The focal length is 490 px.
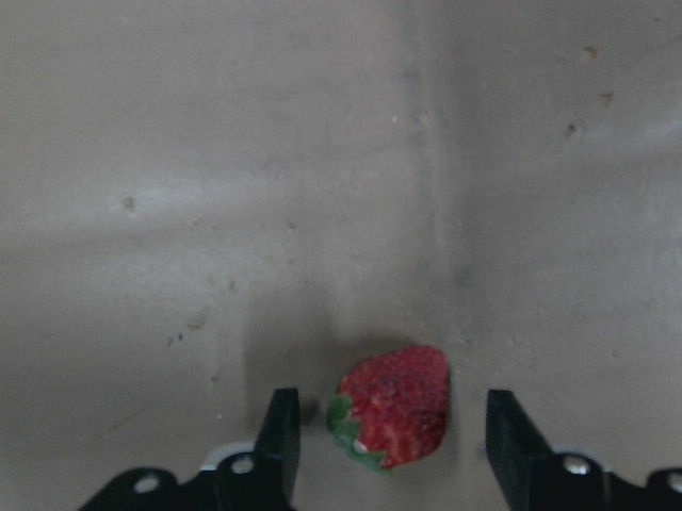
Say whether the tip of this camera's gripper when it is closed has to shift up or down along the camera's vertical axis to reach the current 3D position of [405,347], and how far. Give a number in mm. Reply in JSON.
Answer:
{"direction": "up", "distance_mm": 30}

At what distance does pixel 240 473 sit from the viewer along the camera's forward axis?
0.353ft

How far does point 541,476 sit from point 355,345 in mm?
63

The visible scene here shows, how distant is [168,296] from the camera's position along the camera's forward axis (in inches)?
5.78

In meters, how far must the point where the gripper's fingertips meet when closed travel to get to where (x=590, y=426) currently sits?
0.068

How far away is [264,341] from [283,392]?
17 mm

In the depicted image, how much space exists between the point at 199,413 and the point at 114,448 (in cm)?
2.8

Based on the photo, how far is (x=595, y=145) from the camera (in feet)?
0.488

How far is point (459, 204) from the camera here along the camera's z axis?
148 millimetres

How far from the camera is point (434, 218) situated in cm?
14.8

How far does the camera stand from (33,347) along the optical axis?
146 mm

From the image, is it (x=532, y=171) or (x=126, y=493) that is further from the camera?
(x=532, y=171)

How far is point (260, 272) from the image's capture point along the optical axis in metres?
0.147

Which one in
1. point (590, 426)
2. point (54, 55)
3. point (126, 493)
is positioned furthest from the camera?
point (590, 426)

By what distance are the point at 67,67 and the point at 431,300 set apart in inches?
4.87

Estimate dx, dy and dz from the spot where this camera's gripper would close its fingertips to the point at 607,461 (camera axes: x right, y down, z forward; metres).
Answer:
(0.075, 0.010, 0.002)

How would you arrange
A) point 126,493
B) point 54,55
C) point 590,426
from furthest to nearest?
point 590,426 > point 54,55 > point 126,493

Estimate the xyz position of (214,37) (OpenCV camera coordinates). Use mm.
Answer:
(-36, -62, 138)

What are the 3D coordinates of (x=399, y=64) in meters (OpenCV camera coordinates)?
(0.016, -0.056, 0.142)

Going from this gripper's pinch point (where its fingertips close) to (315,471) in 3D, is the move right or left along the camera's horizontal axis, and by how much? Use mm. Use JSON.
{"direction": "left", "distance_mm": 21}

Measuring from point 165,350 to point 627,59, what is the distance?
163 millimetres

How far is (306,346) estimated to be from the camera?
5.94 inches

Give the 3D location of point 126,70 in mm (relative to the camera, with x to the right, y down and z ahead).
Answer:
(-61, -52, 138)

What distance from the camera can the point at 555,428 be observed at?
16.0 cm

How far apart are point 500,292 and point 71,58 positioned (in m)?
0.141

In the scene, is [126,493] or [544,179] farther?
[544,179]

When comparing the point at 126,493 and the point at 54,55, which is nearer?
the point at 126,493
